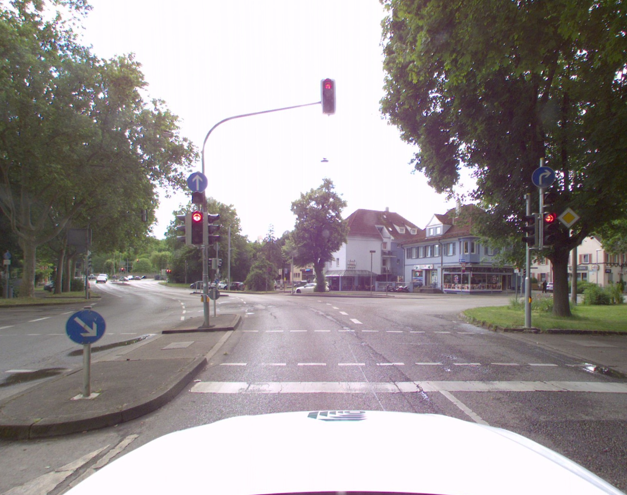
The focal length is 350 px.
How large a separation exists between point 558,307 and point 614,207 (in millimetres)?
4408

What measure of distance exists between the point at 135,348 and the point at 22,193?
73.1 ft

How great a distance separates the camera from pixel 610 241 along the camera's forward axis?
21.7 metres

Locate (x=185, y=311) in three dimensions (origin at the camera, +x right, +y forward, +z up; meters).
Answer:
(-6.33, 17.76, -3.16)

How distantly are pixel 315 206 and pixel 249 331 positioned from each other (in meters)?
27.2

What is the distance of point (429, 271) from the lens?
4934 cm

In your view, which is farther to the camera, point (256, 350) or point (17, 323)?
point (17, 323)

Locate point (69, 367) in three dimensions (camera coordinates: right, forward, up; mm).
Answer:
(-4360, 6438, -2143)

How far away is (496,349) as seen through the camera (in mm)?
7438

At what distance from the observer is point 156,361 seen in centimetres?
597

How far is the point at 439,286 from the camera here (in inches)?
1838

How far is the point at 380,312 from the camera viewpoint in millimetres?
16025

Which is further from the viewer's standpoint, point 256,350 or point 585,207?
point 585,207

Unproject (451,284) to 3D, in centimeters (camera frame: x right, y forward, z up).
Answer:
(1792, 4458, -483)

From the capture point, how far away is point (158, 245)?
5508 centimetres

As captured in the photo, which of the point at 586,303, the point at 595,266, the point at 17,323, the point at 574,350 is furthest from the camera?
the point at 595,266

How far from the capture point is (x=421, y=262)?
50.3m

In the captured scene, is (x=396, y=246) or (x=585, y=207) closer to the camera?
(x=585, y=207)

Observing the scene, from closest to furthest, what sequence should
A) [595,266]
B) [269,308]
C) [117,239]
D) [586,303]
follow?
[269,308] < [586,303] < [117,239] < [595,266]

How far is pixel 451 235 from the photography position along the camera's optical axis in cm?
4460

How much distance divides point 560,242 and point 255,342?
12.9m

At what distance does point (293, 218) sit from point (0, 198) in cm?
2202

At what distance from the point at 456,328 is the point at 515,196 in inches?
257
